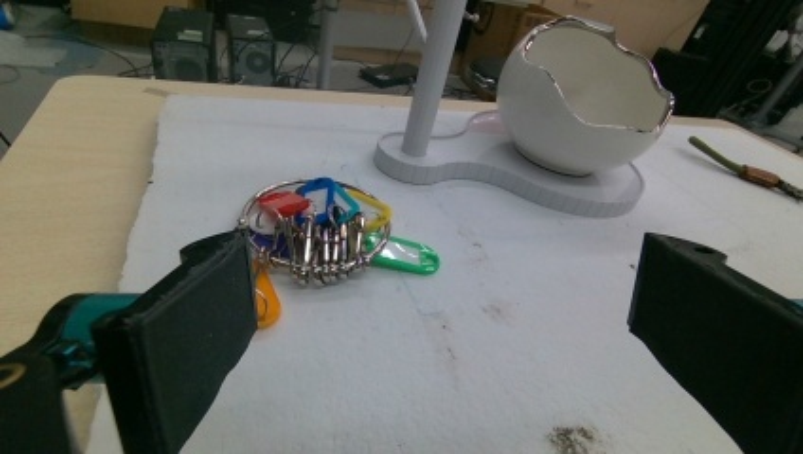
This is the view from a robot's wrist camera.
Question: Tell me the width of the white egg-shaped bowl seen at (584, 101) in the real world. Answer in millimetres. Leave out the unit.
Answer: 127

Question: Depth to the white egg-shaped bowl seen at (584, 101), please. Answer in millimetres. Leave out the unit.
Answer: 385

